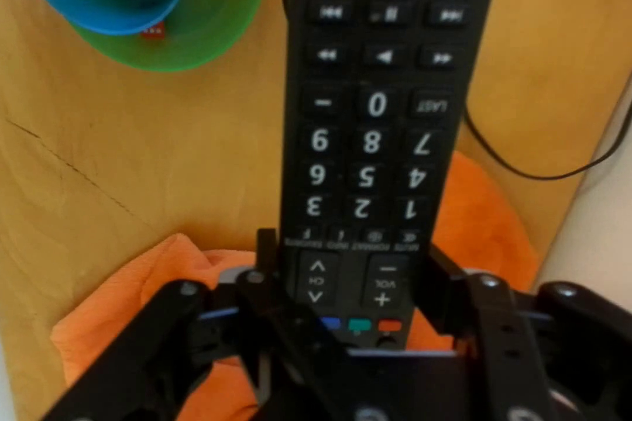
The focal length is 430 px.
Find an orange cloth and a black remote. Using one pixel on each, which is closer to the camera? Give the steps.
Orange cloth: at (480, 231), depth: about 33.4 cm
Black remote: at (383, 53), depth: about 10.9 cm
Depths: 10.9 < 33.4
Closer to the camera: black remote
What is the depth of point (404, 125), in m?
0.117
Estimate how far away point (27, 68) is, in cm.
29.2
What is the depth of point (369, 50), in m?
0.109
